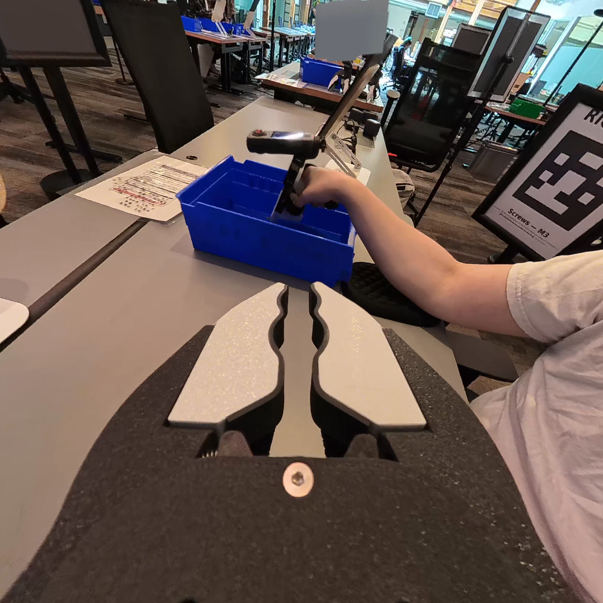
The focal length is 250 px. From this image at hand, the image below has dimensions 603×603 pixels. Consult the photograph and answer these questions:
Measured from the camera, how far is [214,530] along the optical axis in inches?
1.68

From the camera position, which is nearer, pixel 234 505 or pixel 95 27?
pixel 234 505

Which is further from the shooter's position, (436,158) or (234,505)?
(436,158)

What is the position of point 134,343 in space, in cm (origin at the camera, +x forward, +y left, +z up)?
(32.2, 21.2, -5.3)

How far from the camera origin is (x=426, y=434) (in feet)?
0.203

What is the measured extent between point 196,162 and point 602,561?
1038 mm

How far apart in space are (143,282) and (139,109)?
3.664 m

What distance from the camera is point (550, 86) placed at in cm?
452.3

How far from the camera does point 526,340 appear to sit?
5.130 feet

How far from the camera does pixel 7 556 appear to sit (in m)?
0.190

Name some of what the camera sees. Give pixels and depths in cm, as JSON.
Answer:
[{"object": "grey table", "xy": [112, 293], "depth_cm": 36.6}]

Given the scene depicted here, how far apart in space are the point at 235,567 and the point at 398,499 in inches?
1.16

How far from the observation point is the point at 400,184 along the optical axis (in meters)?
1.628

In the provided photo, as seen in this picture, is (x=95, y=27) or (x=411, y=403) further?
(x=95, y=27)

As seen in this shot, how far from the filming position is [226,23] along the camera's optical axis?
3.421 meters

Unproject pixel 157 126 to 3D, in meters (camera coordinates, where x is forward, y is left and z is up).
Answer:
(0.952, 0.543, 0.657)

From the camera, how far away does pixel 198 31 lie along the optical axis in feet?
9.566

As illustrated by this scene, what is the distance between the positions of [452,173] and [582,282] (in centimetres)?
396.2
